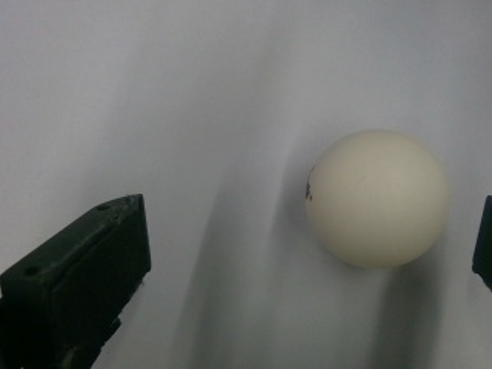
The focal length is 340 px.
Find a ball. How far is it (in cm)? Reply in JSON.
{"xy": [377, 199], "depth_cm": 8.5}
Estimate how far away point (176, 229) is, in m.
0.127
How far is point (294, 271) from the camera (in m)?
0.119
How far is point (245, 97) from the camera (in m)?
0.139
